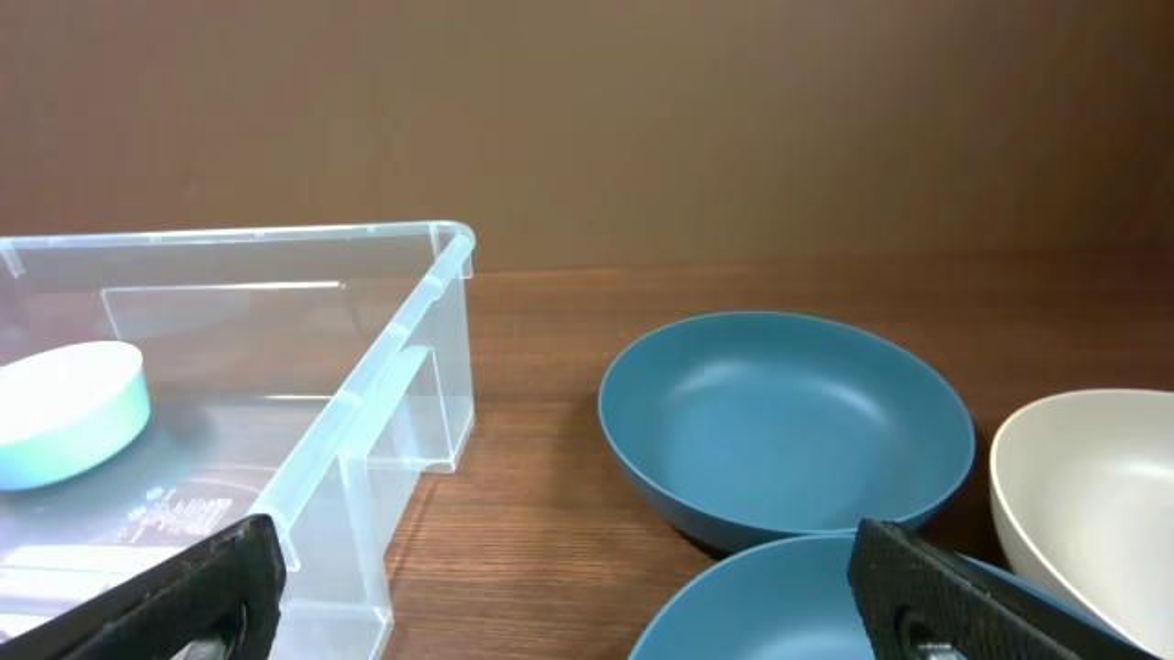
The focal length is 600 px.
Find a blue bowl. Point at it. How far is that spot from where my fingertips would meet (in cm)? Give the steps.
Where the fingertips would meet: at (580, 546), depth ≈ 9.5 cm
Blue bowl: at (789, 429), depth ≈ 38.2 cm
Ahead = object depth - fingertip depth = 38.2 - 9.5 = 28.7 cm
Right of the fingertips ≈ 13.4 cm
Down from the fingertips ≈ 3.1 cm
Total distance = sqrt(ahead^2 + right^2 + down^2) = sqrt(28.7^2 + 13.4^2 + 3.1^2) = 31.8 cm
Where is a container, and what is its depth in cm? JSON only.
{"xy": [296, 327], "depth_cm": 41.6}
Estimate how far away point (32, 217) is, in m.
0.630
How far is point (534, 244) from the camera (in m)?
0.617
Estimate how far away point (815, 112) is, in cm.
53.8
